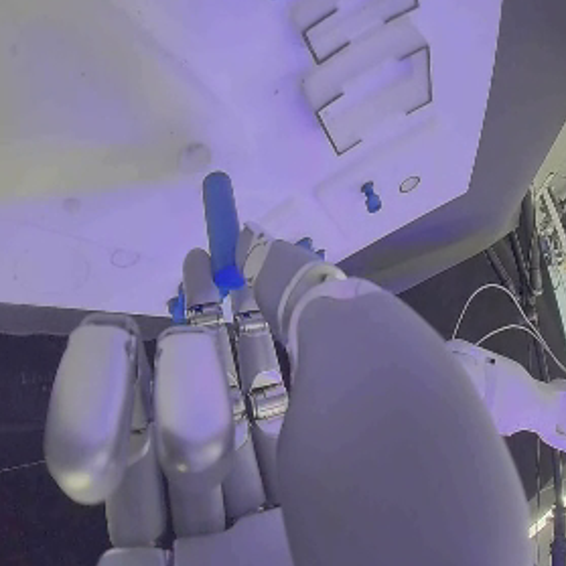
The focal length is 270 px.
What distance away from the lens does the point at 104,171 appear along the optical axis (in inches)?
5.51

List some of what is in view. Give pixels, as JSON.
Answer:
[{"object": "slim blue peg", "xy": [220, 230]}]

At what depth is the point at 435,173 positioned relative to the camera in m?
0.24

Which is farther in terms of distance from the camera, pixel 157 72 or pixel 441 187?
pixel 441 187

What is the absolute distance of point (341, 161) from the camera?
7.85 inches

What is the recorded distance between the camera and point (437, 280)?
0.66 meters

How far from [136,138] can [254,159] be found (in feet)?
0.24

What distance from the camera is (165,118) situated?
0.434 feet

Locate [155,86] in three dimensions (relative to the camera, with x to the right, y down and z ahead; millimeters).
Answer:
(-62, -77, 116)

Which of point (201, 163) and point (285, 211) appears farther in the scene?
point (285, 211)

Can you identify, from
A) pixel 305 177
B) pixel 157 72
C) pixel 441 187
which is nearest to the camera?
pixel 157 72

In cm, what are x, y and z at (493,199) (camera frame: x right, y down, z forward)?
(32.2, -11.9, 34.6)

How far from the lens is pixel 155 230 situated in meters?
0.20

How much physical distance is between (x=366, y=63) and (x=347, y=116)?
1.08 inches

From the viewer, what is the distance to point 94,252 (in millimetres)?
188

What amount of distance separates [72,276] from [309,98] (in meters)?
0.21

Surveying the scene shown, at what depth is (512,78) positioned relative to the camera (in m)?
0.15

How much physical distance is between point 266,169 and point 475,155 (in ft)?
0.71
